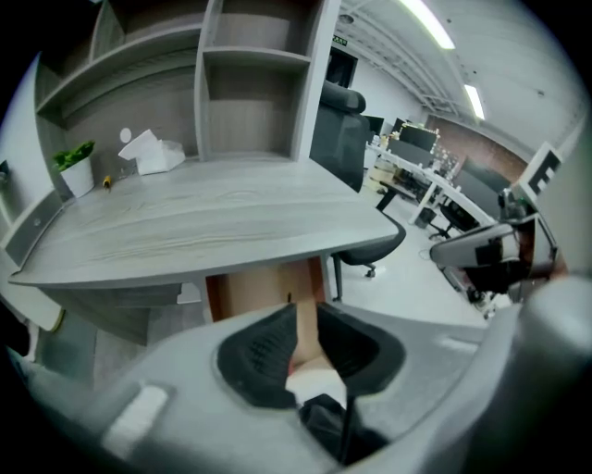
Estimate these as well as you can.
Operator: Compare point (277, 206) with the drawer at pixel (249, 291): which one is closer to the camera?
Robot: Point (277, 206) sits closer.
